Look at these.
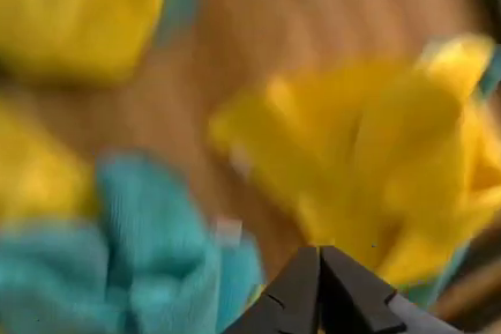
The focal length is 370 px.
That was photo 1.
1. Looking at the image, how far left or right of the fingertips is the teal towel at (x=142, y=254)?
10.1 cm to the left
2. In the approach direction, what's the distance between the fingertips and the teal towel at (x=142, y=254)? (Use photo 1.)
approx. 10.8 cm
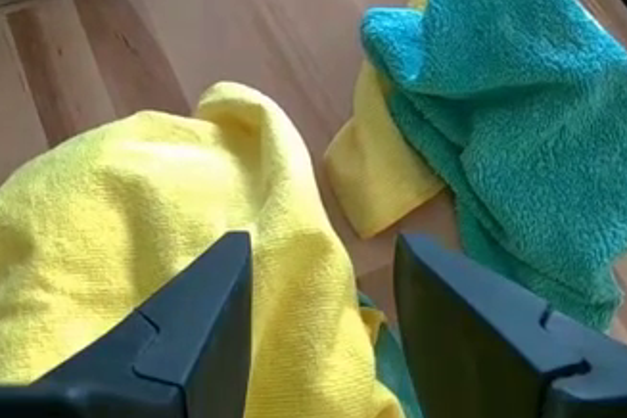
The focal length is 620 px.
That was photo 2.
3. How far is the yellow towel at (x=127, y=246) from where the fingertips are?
approx. 19.3 cm
